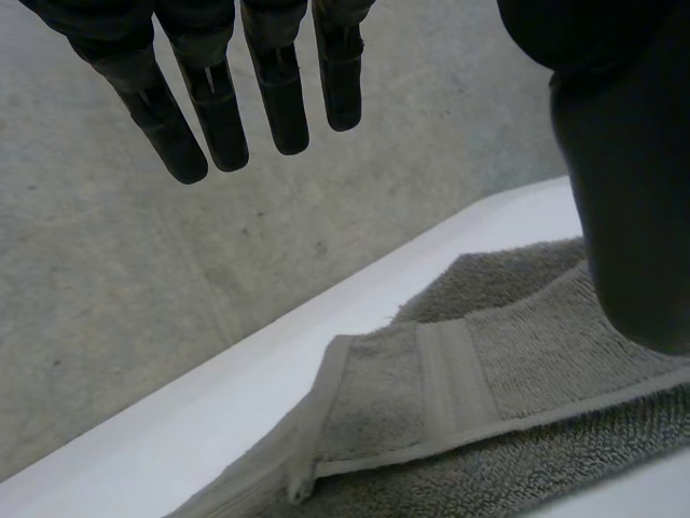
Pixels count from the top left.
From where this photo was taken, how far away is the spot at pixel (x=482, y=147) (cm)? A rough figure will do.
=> 99 cm or so.
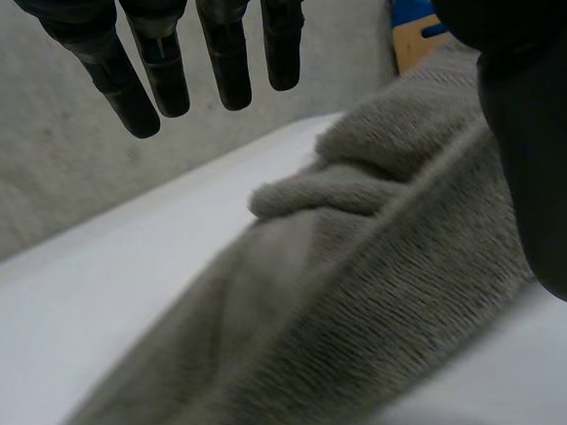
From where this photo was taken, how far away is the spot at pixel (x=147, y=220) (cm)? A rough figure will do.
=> 53 cm or so.
